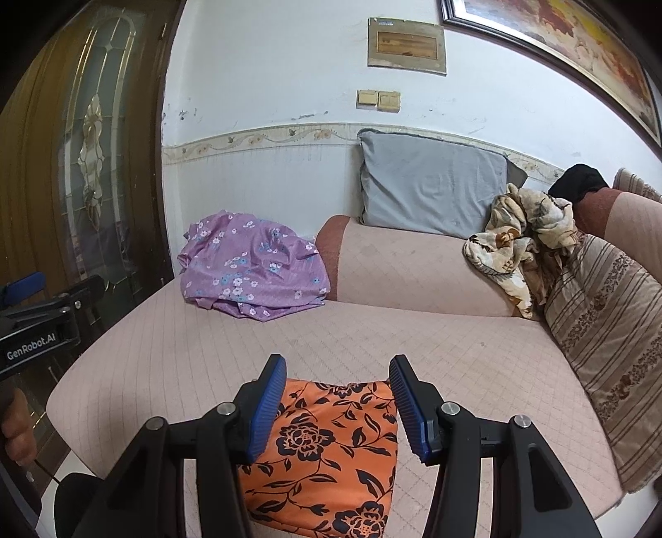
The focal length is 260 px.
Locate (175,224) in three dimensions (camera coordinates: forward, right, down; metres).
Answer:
(1.108, -0.838, -0.347)

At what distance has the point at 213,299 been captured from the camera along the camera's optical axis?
0.65 m

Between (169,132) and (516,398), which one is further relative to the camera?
(169,132)

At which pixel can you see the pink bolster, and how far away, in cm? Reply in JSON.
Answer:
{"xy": [414, 269], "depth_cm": 75.1}

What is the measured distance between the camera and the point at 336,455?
0.28 metres

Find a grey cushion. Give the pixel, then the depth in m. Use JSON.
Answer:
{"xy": [430, 186], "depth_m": 0.789}

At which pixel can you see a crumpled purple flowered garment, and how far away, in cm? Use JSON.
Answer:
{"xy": [248, 269], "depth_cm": 72.4}

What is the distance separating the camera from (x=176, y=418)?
339 mm

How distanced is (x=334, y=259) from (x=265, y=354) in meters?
0.38

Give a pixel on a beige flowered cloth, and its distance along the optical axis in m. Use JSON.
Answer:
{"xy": [517, 236], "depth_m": 0.681}

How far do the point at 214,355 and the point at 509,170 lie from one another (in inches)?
45.03

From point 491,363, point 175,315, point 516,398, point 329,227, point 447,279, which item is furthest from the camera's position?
point 329,227

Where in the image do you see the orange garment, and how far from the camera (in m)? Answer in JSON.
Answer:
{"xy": [331, 435], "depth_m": 0.313}

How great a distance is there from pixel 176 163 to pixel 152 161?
0.15 m

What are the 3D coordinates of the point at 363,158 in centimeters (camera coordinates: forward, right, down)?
(81.5, 10.2, -47.0)

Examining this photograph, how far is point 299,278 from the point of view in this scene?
0.74 m

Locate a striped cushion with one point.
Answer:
[612,331]

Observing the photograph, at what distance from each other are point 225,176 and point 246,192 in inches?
5.50

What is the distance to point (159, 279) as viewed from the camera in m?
1.08

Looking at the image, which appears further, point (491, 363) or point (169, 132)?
point (169, 132)

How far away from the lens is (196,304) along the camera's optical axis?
0.69 m

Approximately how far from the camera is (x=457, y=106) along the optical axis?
2.380 ft

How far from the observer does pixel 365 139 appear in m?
0.79
